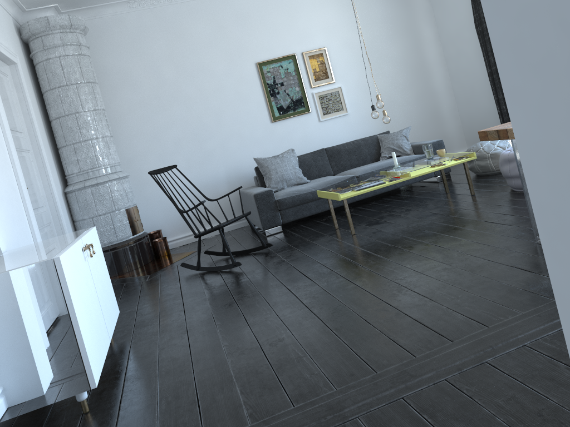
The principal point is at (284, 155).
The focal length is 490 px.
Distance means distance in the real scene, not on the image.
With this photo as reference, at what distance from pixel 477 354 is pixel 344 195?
2.50m

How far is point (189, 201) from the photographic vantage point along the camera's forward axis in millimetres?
6200

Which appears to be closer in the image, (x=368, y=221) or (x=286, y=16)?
(x=368, y=221)

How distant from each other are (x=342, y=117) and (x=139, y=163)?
9.02ft

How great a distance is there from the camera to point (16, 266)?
17.5 feet

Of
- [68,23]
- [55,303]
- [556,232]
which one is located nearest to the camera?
[556,232]

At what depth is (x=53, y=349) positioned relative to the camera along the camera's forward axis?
215 centimetres

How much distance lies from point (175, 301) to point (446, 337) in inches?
88.3

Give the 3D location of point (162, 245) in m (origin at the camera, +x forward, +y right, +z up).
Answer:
(5.74, -1.43, -1.06)

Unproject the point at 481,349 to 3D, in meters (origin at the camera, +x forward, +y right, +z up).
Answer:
(1.87, 0.75, -0.74)

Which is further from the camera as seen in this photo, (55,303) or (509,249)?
(509,249)

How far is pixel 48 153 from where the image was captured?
520 cm

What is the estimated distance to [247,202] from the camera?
575cm

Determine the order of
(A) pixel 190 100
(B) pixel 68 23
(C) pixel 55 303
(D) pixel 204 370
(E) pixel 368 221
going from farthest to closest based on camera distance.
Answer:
(A) pixel 190 100
(B) pixel 68 23
(E) pixel 368 221
(D) pixel 204 370
(C) pixel 55 303

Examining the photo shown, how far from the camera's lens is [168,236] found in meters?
6.13

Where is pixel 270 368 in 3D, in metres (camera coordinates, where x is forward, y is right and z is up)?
(2.19, -0.06, -0.96)

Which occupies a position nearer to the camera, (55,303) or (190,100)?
(55,303)

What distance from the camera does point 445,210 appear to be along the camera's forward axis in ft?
14.1

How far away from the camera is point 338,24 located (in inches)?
266

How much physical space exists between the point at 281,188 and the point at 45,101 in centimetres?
281

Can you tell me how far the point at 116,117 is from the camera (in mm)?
6020

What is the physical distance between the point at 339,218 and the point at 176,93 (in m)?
2.62

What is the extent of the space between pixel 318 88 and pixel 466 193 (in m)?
2.64
